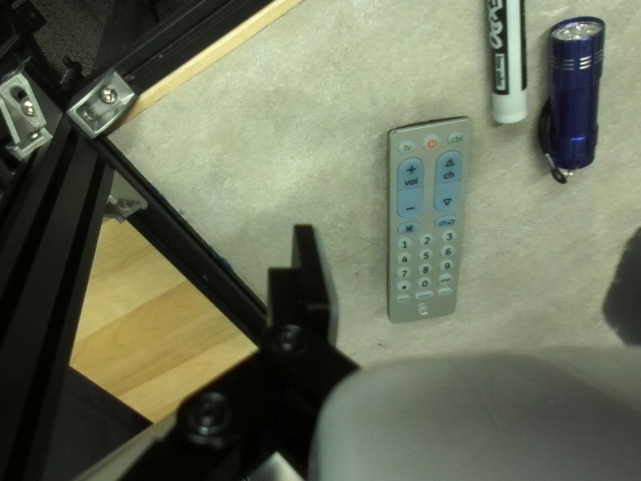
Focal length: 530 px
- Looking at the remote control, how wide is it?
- 4.8 centimetres
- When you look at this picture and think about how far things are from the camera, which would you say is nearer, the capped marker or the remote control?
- The capped marker
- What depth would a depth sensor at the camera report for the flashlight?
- 29.4 centimetres
